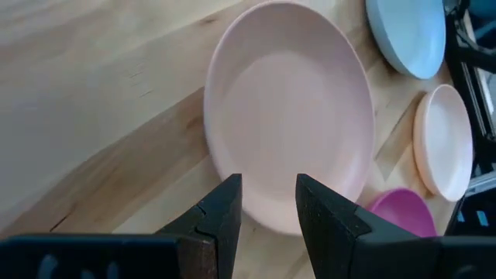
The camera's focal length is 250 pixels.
Shift needed to aim at the pink plate at (288, 108), excluding any forward motion? No need to be exact. Tell me briefly. Answer: 3cm to the right and 0cm up, then it's aligned.
How far must the end effector move forward until its tips are level with the pink plate at (288, 108)? No need to be exact. Tell me briefly. Answer: 14cm from the fingertips.
